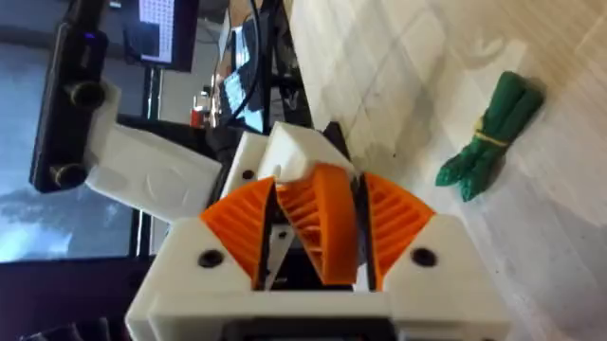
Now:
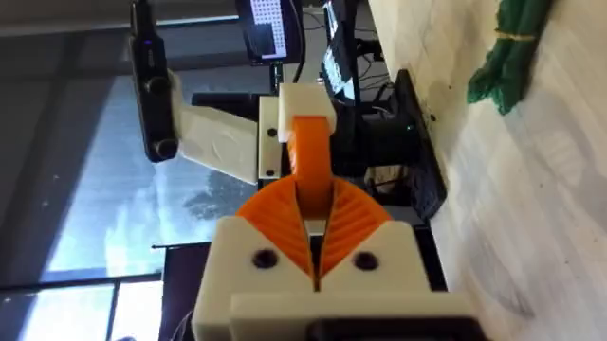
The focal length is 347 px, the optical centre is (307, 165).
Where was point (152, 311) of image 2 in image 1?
out of view
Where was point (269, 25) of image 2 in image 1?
[157, 26]
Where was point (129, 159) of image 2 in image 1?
out of view
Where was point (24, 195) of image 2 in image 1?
out of view
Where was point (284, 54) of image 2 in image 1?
[168, 60]
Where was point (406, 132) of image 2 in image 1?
hidden
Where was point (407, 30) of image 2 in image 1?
[343, 86]
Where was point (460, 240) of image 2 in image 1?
hidden
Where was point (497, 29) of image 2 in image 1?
[479, 131]
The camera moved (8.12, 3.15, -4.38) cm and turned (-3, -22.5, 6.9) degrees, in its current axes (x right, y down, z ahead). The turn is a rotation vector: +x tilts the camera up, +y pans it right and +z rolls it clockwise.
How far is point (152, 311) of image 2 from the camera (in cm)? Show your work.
In image 1: out of view, so can't triangulate
Depth ≈ 202.5 cm
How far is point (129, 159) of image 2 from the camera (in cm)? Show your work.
In image 1: out of view, so can't triangulate
Depth ≈ 228.3 cm
